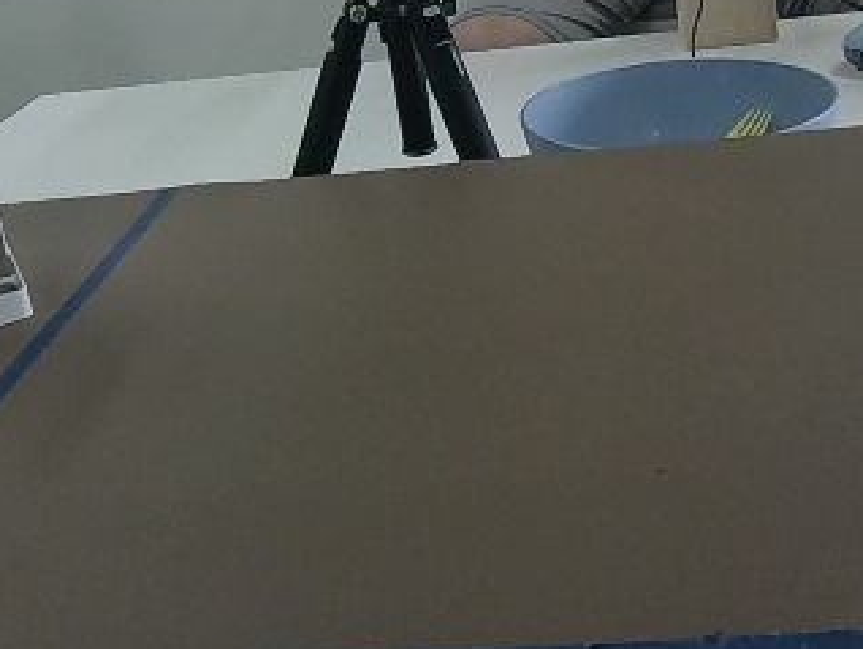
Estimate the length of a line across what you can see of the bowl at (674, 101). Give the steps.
Physical size ≈ 19.7 cm
Opposite edges: (521, 115), (834, 87)
Size in pixels = sqrt((834 - 521)^2 + (115 - 87)^2) = 314 px
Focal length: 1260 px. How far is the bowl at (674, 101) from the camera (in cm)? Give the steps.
Distance = focal length * physical size / size in pixels = 1260 * 19.7 / 314 = 79.1 cm
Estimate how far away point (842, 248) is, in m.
0.540
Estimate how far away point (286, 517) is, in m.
0.399
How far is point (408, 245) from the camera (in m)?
0.602
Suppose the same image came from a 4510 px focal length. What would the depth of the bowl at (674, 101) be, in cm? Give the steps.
Distance = focal length * physical size / size in pixels = 4510 * 19.7 / 314 = 283.0 cm
